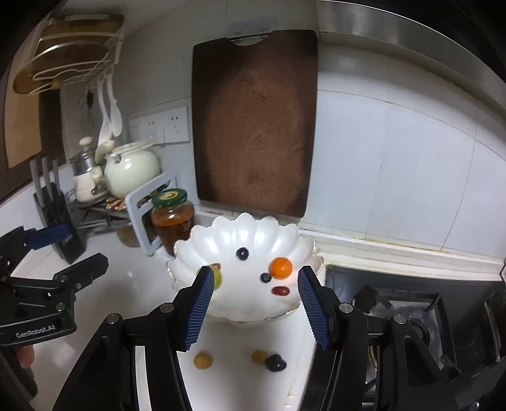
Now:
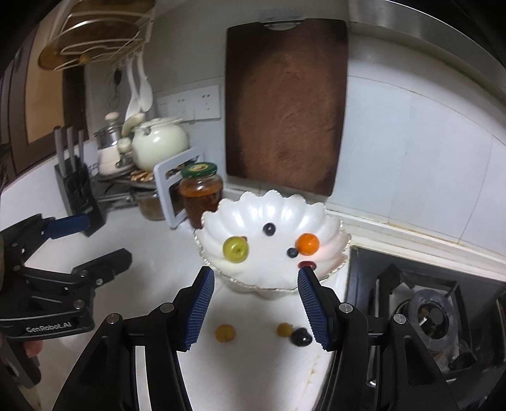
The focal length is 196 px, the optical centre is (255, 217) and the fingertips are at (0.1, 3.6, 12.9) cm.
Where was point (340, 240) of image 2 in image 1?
[313, 263]
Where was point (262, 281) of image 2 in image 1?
[235, 309]
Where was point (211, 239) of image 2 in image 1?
[184, 268]
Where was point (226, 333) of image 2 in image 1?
[203, 361]
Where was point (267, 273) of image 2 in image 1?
[240, 301]
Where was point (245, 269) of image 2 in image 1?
[219, 298]
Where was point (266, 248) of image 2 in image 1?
[239, 274]
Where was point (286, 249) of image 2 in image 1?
[259, 275]
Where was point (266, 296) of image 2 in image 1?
[237, 326]
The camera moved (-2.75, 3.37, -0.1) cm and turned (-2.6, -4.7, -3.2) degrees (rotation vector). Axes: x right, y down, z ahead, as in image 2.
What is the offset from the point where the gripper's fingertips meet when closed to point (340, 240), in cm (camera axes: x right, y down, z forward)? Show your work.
Match in image 1: (313, 263)
Lens distortion: small
Corrected for the turn = (313, 263) rotated by (2.6, 4.7, 3.2) degrees = (328, 259)
Parallax in y = 259 - 240 = 19 px
Pixels from centre = 259 - 217 = 42 px
Depth = (focal length × move down - pixels from centre × move ahead) / parallax = (196 × 3.37 - 42 × (-0.1)) / 19 = (660.52 - (-4.2)) / 19 = 664.72 / 19 = 35.0 cm
Right of the camera ≈ 16.3 cm
Down from the camera ≈ 4.4 cm
Offset = (right, down, depth) - fingertips = (16.3, 4.4, 35.0) - (0.1, 3.6, 12.9) = (16.2, 0.8, 22.1) cm
Between the fingers? no
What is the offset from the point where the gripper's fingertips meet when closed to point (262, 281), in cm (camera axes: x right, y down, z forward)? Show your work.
Match in image 1: (235, 309)
Lens distortion: too large to triangulate
Depth by eye ≈ 32.2 cm
Right of the camera ≈ 1.3 cm
Down from the camera ≈ 10.9 cm
Offset = (right, down, depth) - fingertips = (1.3, 10.9, 32.2) - (0.1, 3.6, 12.9) = (1.2, 7.3, 19.3) cm
Between the fingers? no
